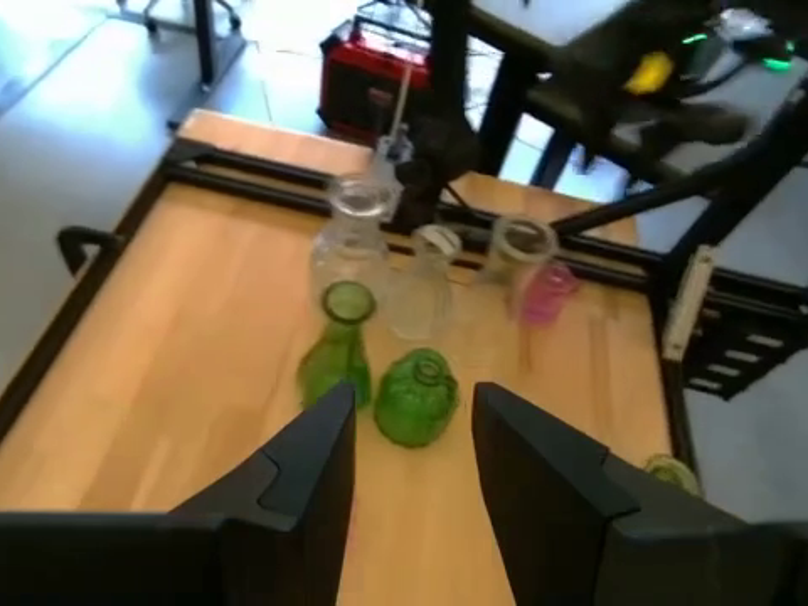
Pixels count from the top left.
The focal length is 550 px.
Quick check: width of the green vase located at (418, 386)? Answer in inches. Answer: 2.3 inches.
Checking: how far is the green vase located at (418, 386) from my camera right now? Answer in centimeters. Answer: 40.7 centimeters.
